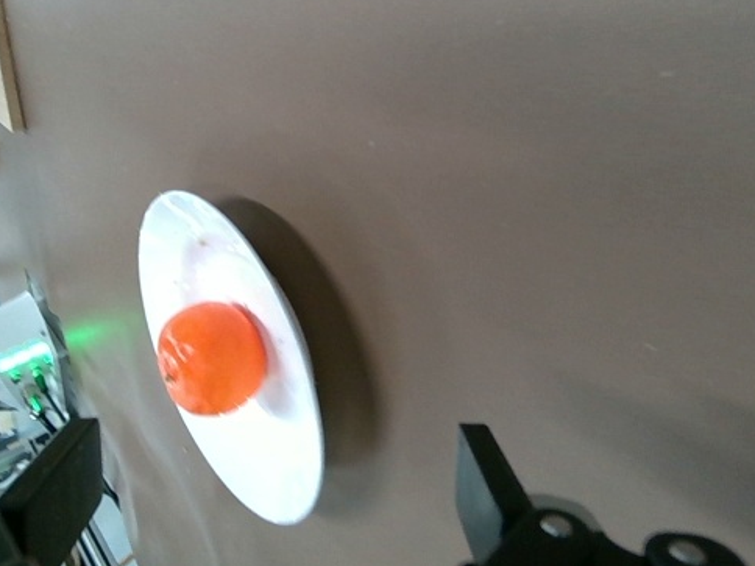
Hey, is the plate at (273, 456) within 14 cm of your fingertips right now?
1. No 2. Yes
1
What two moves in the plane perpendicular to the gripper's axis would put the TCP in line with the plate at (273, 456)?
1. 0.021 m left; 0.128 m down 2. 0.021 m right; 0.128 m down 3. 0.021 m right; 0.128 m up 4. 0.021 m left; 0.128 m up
1
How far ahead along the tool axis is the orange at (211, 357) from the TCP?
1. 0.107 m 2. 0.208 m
2
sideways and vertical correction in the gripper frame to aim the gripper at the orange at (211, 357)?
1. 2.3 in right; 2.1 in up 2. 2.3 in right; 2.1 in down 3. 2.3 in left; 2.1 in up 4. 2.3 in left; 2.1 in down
4
